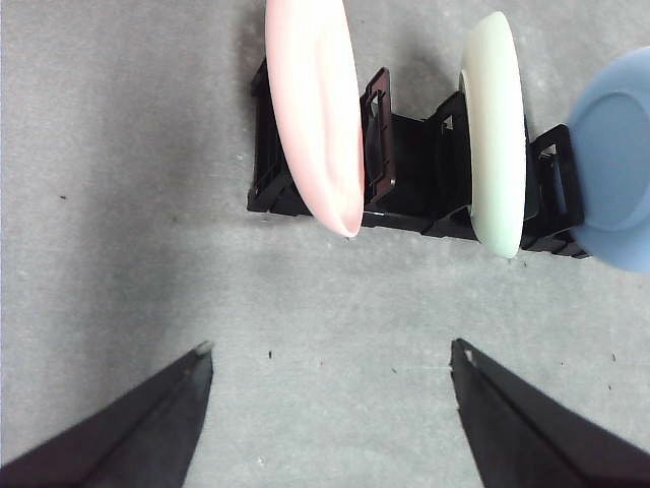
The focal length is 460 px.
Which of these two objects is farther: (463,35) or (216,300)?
(463,35)

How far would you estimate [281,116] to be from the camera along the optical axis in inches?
9.96

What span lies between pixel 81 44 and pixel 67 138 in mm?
80

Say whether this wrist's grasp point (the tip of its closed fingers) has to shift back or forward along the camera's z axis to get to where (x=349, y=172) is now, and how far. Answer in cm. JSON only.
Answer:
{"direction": "forward", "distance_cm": 20.4}

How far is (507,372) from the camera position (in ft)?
0.332

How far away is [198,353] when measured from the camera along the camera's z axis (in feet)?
0.373

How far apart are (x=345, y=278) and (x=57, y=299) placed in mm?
212

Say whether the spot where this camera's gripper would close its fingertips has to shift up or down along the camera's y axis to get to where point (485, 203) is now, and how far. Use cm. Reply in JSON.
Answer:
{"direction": "up", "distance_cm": 6.0}

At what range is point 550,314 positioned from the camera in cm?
49.0

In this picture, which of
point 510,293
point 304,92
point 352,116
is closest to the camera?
point 304,92

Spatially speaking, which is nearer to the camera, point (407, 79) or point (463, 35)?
point (407, 79)

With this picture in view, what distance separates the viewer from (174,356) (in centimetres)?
31.9

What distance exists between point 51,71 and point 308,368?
11.38 inches

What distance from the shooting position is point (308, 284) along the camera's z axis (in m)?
0.378

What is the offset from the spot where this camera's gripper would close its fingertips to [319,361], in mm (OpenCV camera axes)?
(-12, 63, 240)

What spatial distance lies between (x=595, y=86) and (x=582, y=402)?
0.311m

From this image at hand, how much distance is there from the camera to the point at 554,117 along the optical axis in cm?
59.2

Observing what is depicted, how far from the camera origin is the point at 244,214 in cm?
37.0

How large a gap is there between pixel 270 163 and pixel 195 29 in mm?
154

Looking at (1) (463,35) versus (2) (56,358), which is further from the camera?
(1) (463,35)

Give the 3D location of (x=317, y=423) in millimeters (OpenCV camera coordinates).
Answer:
(-12, 135, 350)

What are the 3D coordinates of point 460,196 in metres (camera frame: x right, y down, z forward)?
(0.107, -0.040, 0.388)

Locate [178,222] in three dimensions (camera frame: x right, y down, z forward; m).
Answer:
(-0.115, -0.017, 0.345)

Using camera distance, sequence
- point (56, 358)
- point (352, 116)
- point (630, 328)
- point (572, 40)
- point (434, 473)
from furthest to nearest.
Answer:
point (572, 40)
point (630, 328)
point (434, 473)
point (352, 116)
point (56, 358)

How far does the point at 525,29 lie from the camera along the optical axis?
0.619 meters

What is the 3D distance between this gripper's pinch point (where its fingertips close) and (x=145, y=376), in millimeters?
230

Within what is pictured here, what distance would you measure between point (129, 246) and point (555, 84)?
0.563m
